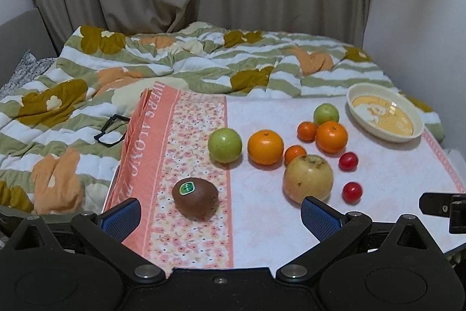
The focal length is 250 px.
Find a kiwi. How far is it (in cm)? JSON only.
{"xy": [195, 198], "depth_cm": 31.6}
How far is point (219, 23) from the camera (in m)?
1.47
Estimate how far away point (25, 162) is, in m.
0.66
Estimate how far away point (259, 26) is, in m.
1.50
